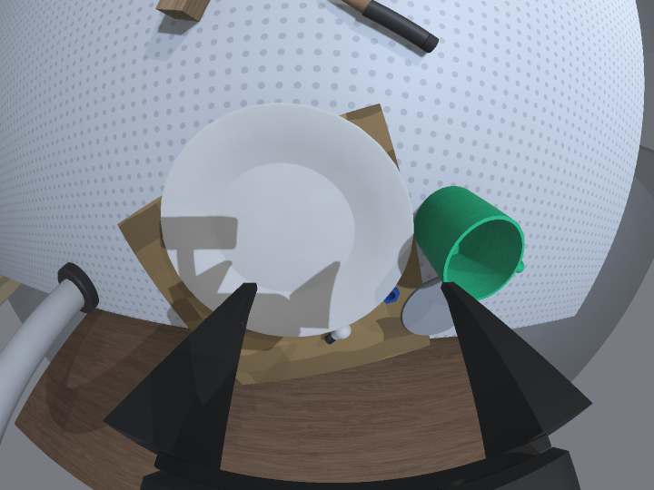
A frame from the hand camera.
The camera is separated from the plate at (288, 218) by 23.1 cm.
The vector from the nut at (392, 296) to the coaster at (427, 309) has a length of 5.6 cm.
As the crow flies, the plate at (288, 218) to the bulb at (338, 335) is 14.7 cm.
